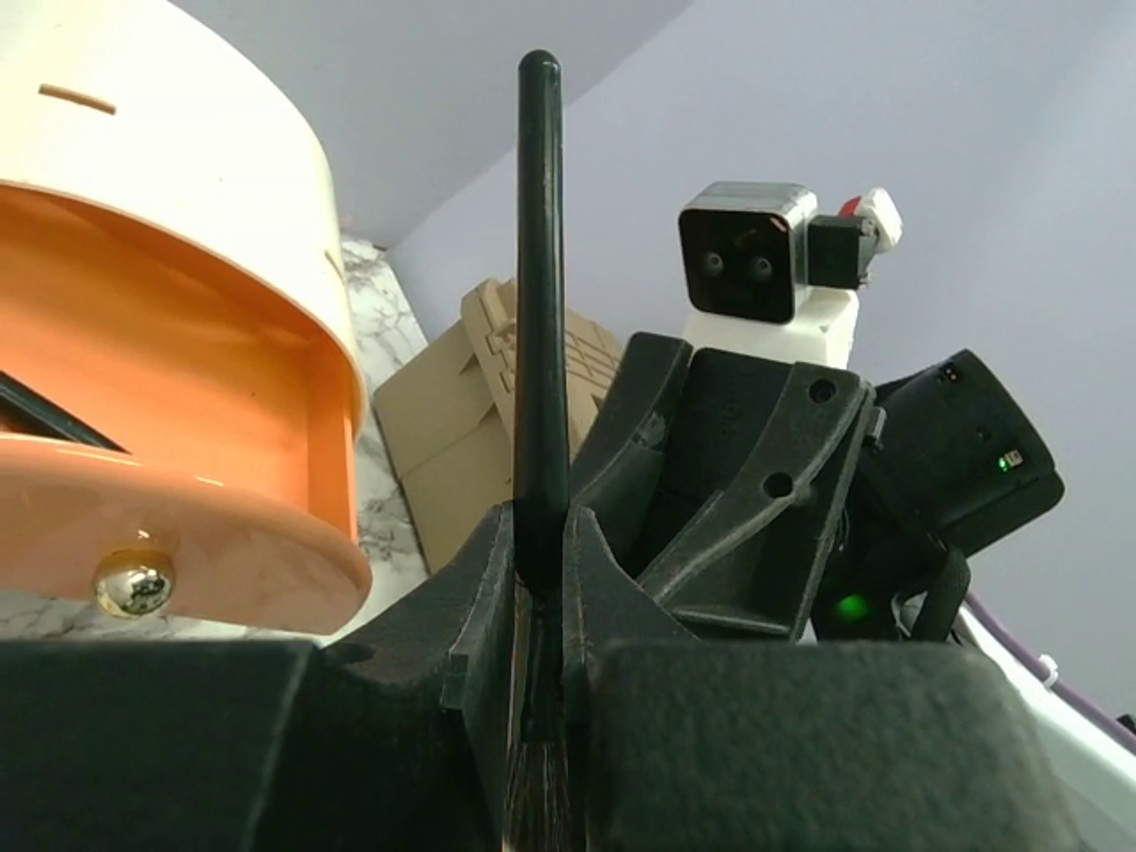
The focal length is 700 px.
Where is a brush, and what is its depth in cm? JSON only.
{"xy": [538, 826], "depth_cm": 11.3}
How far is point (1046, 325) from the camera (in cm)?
66.0
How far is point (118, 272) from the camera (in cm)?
30.0
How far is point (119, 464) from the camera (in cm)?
18.5
